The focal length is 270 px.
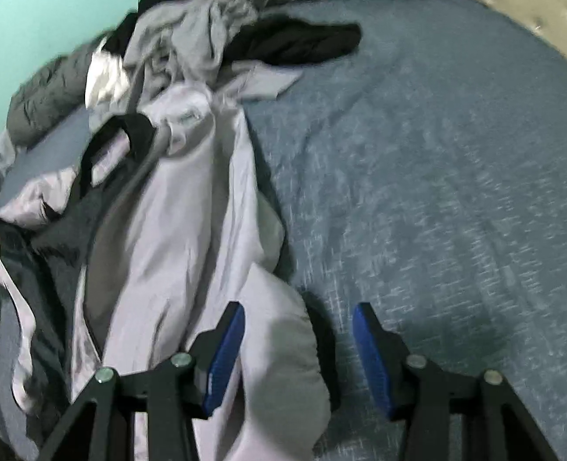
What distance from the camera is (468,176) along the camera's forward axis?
231 millimetres

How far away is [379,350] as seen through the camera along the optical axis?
79mm

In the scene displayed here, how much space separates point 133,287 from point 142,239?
4.7 centimetres

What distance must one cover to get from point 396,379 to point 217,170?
25.3 centimetres

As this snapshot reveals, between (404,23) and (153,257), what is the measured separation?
25.16 inches

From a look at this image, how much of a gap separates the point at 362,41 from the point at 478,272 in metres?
0.45

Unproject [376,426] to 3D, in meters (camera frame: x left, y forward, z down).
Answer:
(-0.068, 0.155, 0.145)

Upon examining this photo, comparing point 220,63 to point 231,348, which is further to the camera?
point 220,63

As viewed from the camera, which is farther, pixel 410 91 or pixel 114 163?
pixel 114 163

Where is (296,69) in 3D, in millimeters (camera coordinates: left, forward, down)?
(-18, 398, -270)

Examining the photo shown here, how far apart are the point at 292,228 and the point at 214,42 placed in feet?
1.21

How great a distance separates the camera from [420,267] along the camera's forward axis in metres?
0.21

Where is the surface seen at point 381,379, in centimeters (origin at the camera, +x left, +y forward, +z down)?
(-2.9, 6.9, 4.5)

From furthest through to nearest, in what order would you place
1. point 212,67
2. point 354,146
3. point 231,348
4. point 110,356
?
point 212,67 → point 354,146 → point 110,356 → point 231,348

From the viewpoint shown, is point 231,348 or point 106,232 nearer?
point 231,348

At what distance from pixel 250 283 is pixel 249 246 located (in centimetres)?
4.1

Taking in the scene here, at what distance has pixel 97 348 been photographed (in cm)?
21.6

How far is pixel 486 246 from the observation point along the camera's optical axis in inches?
7.57

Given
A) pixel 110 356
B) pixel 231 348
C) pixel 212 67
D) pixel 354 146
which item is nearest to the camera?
pixel 231 348

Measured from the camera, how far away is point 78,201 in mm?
365

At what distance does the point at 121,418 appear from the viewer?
5.4 centimetres

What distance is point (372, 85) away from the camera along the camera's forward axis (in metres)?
0.34

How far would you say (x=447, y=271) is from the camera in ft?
0.65
